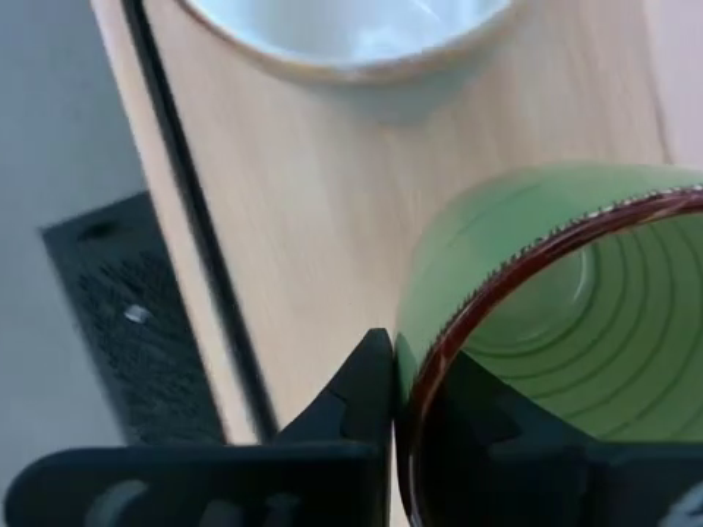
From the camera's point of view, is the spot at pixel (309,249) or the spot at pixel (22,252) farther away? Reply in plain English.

From the camera's viewpoint, the farther of the spot at pixel (22,252) and the spot at pixel (309,249) is the spot at pixel (22,252).

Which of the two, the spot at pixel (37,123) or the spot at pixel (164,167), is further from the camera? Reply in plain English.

As for the spot at pixel (37,123) and the spot at pixel (164,167), the farther away is the spot at pixel (37,123).

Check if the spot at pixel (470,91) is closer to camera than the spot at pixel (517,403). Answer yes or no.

No

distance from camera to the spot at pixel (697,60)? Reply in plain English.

The spot at pixel (697,60) has a depth from the camera of 226 millimetres.

